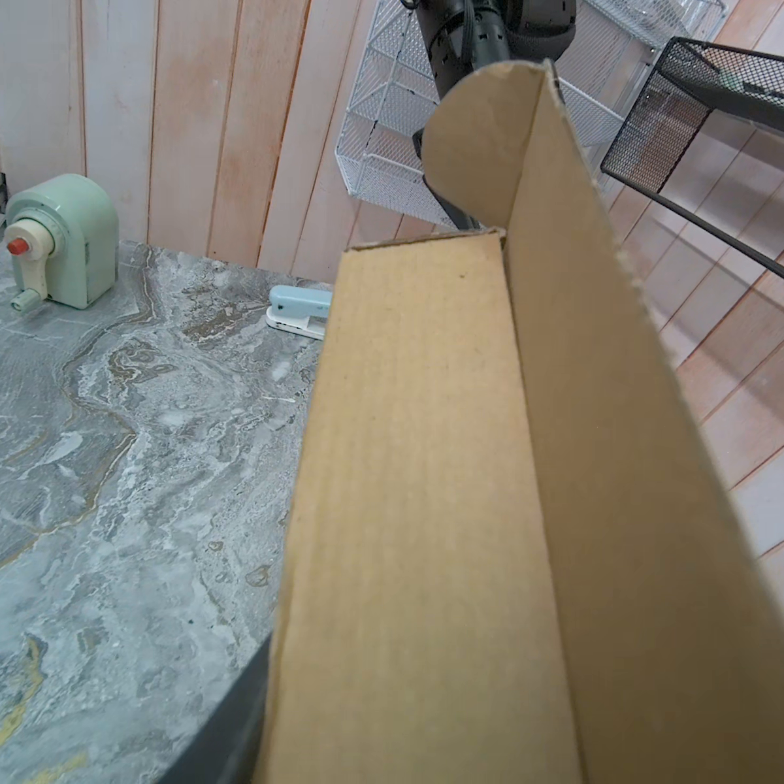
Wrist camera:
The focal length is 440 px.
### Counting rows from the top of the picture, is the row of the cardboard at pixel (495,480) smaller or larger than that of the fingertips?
smaller

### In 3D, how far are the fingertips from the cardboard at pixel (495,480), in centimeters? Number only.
4.1

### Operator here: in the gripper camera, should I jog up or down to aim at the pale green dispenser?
up

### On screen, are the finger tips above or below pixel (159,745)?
above

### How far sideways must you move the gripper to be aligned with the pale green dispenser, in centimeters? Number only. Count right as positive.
-28.2

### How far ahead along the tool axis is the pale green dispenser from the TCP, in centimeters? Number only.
29.4

